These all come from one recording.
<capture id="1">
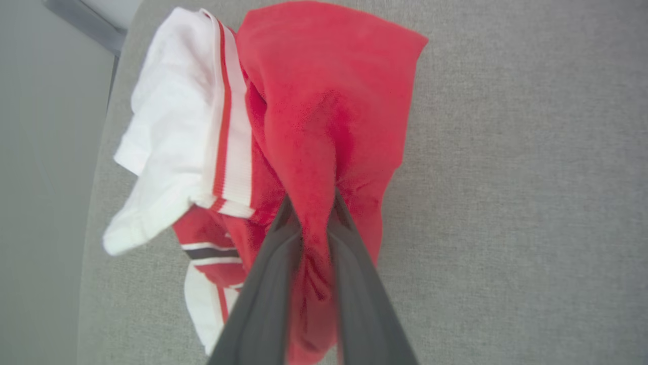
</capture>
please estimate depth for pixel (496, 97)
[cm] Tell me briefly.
Close to 16 cm.
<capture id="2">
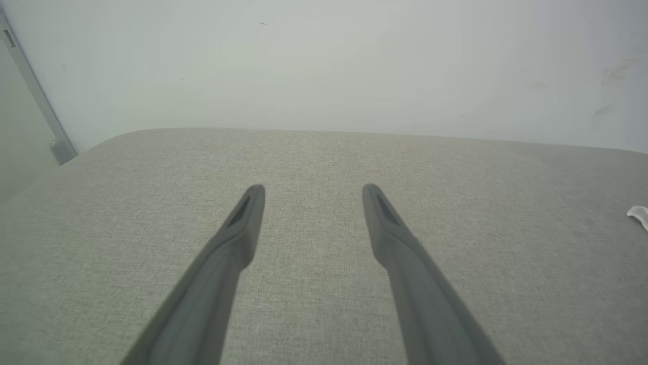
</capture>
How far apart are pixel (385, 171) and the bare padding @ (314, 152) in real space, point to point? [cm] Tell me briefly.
Just about 11 cm.
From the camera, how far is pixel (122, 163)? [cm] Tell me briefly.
Maybe 34 cm.
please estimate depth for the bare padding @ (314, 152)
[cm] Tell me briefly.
About 37 cm.
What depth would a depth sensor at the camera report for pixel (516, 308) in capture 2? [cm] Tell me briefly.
The camera is 18 cm from pixel (516, 308) in capture 2.
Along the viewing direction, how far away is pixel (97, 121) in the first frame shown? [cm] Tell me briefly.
54 cm from the camera.
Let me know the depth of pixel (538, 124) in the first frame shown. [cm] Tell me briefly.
I'd estimate 16 cm.
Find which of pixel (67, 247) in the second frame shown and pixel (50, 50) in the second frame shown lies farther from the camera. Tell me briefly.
Pixel (50, 50) in the second frame shown, I'd say.
